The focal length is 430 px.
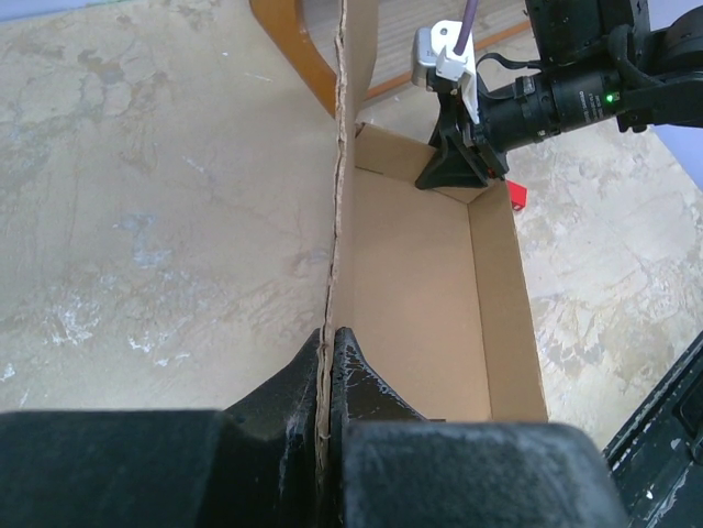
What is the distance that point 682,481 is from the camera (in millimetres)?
477

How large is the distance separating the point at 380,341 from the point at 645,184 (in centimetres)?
52.1

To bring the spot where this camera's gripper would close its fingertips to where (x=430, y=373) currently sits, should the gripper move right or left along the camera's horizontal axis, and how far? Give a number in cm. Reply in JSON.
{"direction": "right", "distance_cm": 7.8}

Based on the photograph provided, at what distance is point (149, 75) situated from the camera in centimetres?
44.7

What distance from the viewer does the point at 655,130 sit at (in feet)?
2.277

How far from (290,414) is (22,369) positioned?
1.181 ft

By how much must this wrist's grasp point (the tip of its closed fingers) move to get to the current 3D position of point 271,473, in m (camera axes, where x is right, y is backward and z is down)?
(-0.001, 0.101, -0.002)

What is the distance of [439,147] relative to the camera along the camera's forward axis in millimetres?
424

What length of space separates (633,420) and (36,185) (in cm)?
66.9

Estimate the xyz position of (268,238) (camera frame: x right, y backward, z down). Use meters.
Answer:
(-0.089, -0.429, -0.029)

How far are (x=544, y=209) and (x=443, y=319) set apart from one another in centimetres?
24.0

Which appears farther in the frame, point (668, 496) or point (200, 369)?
point (668, 496)

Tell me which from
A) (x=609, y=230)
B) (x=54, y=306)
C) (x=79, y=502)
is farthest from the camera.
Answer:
(x=609, y=230)

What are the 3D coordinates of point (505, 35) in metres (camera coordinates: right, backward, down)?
(0.223, -0.634, -0.347)

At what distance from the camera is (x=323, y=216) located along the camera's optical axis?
1.499 feet

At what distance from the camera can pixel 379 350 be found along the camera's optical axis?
0.395m

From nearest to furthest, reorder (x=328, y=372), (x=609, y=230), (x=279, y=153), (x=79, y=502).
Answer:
(x=79, y=502) → (x=328, y=372) → (x=279, y=153) → (x=609, y=230)

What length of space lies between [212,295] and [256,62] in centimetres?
28.4

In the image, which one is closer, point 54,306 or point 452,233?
point 54,306

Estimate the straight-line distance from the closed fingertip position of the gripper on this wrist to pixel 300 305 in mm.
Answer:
272

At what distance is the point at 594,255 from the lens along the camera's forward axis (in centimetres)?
56.0

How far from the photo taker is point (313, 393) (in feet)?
0.290

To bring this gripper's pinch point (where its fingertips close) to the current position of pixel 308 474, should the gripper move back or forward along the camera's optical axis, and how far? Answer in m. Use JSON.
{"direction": "back", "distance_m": 0.089}

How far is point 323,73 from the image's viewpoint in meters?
0.475

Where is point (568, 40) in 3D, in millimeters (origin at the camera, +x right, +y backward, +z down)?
(155, -310, -167)
